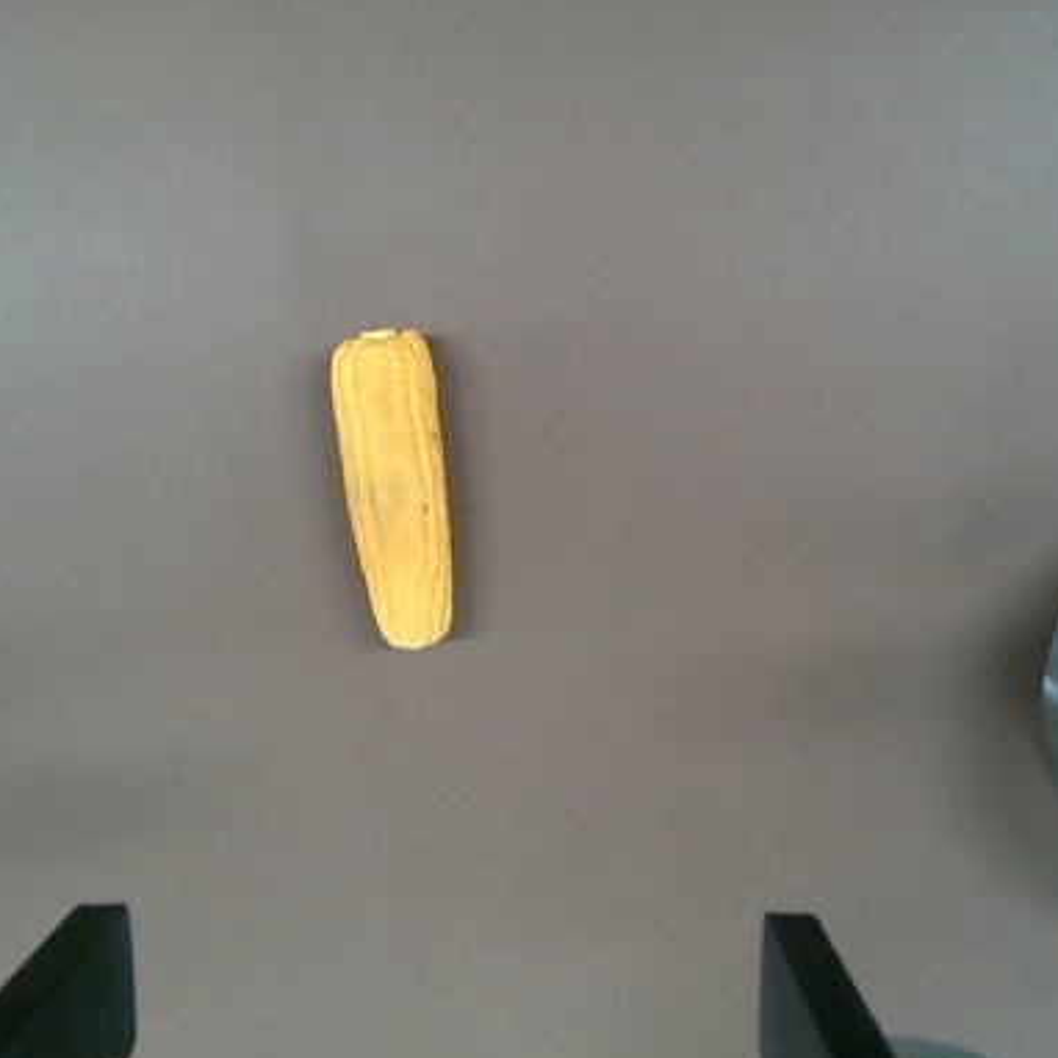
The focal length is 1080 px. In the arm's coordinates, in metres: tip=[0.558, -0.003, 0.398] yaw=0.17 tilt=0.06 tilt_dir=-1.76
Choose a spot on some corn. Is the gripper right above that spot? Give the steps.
Corn: pixel (383, 369)
Going straight down, the gripper lands at: (514, 531)
Error right in the picture ~ -0.059 m
Error up in the picture ~ 0.084 m
Picture right, in the arm's axes = (cos(yaw), sin(yaw)) = (cos(0.17), sin(0.17)) = (0.986, 0.169)
Picture up, in the arm's axes = (-sin(yaw), cos(yaw)) = (-0.169, 0.986)
Move = error right * picture right + error up * picture up = -0.059 * (0.986, 0.169) + 0.084 * (-0.169, 0.986) = (-0.072, 0.073) m
New position = tip + move = (0.558, -0.003) + (-0.072, 0.073) = (0.486, 0.070) m
Length of the move = sqrt((-0.072)**2 + 0.073**2) = 0.103 m
Lined up (within 0.02 m)? 0.103 >= 0.02, so no
